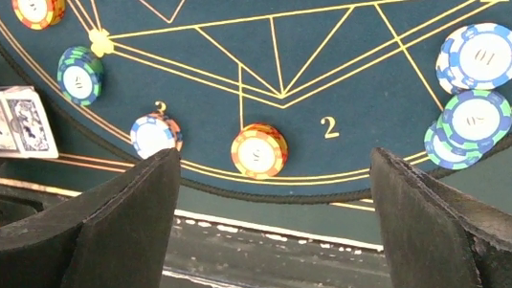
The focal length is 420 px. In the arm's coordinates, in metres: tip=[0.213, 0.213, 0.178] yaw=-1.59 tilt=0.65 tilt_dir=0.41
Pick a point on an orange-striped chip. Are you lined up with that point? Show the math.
Orange-striped chip: pixel (258, 149)
Where the gripper would land if lowered vertically: (341, 93)
Error right in the picture ~ -0.058 m
Error up in the picture ~ -0.043 m
Picture right, in the arm's axes = (cos(yaw), sin(yaw)) = (cos(-1.59), sin(-1.59)) = (-0.019, -1.000)
Picture up, in the arm's axes = (-sin(yaw), cos(yaw)) = (1.000, -0.019)
Move = error right * picture right + error up * picture up = -0.058 * (-0.019, -1.000) + (-0.043) * (1.000, -0.019) = (-0.042, 0.059) m
New position = tip + move = (0.213, 0.213) + (-0.042, 0.059) = (0.171, 0.272) m
Distance to move = sqrt((-0.042)**2 + 0.059**2) = 0.072 m
Lined up (within 0.02 m)? 0.072 >= 0.02, so no
